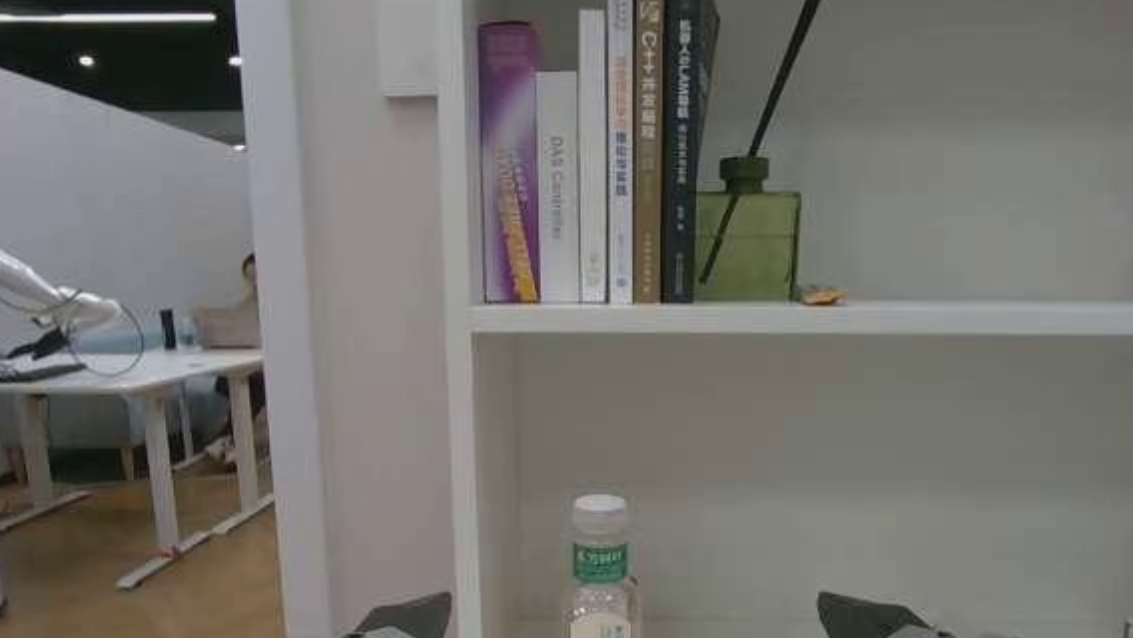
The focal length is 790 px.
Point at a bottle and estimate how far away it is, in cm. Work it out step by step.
Location: (603, 611)
Edge pixels: (574, 586), (635, 583)
Size in the image = √((635 - 574)² + (586 - 583)²) = 61 px
Physical size ≈ 4.6 cm
Depth = focal length · physical size / size in the image = 790 · 4.6 / 61 = 59.6 cm
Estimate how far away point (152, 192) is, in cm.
481.9
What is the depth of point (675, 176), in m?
0.582
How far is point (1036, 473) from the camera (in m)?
0.808
